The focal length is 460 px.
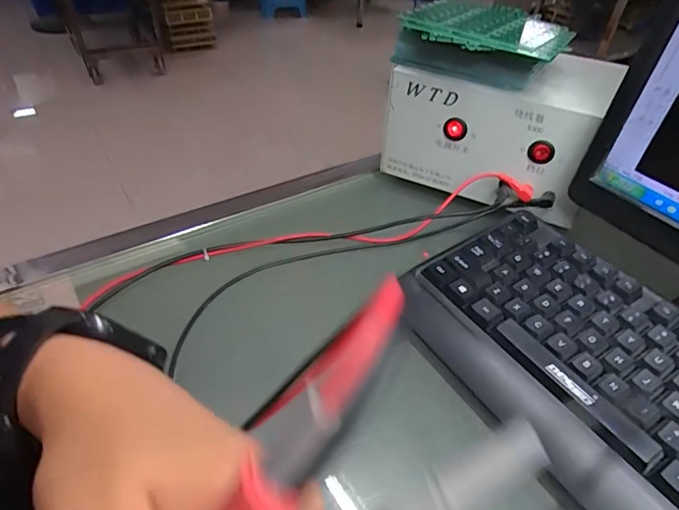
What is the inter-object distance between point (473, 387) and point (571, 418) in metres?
0.06

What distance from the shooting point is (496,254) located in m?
0.38

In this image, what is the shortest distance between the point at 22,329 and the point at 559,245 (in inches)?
14.28

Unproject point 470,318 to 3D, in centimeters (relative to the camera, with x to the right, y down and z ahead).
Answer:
(9.4, 4.6, 33.2)

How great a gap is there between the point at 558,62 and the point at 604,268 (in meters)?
0.21

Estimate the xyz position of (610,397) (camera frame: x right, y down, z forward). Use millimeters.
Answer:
(165, 87, 281)

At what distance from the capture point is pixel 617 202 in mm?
371

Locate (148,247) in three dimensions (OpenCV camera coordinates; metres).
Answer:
(-0.169, -0.007, 0.410)

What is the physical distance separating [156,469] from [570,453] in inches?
9.35

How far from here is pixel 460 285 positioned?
0.35 metres

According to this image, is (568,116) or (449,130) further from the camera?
(449,130)

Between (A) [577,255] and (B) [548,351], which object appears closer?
(B) [548,351]

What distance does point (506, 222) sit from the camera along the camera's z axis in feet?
1.32

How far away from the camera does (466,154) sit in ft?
1.50

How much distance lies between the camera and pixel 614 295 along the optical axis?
336 mm

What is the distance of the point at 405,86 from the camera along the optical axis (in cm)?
44.3

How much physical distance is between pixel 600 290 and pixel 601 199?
8.5cm

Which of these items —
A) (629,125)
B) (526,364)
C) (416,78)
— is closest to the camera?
(526,364)

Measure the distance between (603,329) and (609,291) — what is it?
39 mm

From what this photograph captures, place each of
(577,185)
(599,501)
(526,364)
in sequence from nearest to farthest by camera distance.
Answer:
(599,501)
(526,364)
(577,185)

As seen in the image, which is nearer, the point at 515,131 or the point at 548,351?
the point at 548,351

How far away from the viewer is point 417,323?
34.0 centimetres

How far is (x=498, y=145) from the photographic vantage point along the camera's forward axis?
43.2 cm
